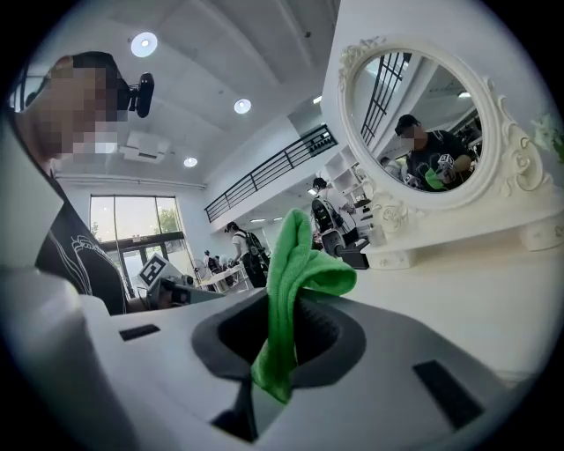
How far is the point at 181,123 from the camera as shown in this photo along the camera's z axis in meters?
3.02

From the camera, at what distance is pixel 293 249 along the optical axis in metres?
0.10

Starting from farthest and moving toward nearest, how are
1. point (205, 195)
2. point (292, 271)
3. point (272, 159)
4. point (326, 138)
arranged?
point (205, 195) → point (272, 159) → point (326, 138) → point (292, 271)

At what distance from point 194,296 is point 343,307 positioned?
0.22 meters

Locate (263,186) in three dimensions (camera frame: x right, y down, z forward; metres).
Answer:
(-0.623, -1.305, 4.535)

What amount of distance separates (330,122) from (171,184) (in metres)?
6.45

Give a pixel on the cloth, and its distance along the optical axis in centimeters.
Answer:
(293, 292), 8.7 centimeters

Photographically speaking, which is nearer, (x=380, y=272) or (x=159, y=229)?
(x=380, y=272)

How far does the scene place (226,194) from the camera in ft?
17.46

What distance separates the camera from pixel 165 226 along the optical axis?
4266 millimetres

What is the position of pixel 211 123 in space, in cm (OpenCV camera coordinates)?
(-232.4, -332.8, 351.4)

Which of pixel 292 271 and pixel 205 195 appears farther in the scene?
pixel 205 195

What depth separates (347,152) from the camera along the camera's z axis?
1755 mm

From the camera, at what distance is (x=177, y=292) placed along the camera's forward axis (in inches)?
6.93

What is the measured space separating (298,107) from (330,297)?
5670 mm

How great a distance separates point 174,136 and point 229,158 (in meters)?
2.33

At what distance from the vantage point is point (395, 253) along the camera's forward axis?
36.9 centimetres

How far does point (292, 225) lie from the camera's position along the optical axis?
0.334 ft
